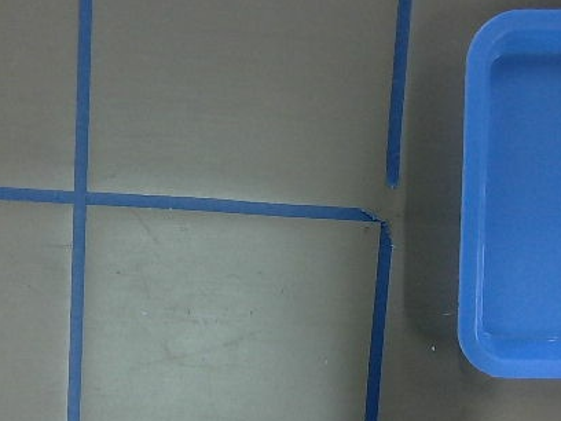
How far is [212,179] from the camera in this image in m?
0.501

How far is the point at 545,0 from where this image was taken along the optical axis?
1.584 ft

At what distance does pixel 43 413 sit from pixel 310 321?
23.2 cm

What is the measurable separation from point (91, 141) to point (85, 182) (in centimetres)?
3.2

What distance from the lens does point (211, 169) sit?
500 mm

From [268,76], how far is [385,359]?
0.241 meters

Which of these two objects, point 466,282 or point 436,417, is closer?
point 466,282

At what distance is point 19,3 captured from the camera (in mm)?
498

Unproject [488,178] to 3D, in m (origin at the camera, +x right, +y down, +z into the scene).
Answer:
(0.160, -0.025, 0.490)

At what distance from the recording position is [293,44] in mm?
492

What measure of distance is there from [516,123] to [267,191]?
19.7 centimetres

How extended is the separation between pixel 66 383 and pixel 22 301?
75mm

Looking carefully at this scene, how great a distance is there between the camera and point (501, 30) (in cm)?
45.5

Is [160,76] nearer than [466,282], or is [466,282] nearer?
[466,282]

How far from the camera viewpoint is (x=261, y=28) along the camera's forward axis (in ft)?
1.614

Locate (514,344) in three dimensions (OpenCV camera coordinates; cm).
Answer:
(18.3, 10.5, 49.2)

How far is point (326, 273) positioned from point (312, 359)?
71mm

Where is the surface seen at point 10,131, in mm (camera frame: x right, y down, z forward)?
(-211, -62, 504)

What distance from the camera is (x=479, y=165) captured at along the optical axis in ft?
1.514

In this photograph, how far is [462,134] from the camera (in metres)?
0.491
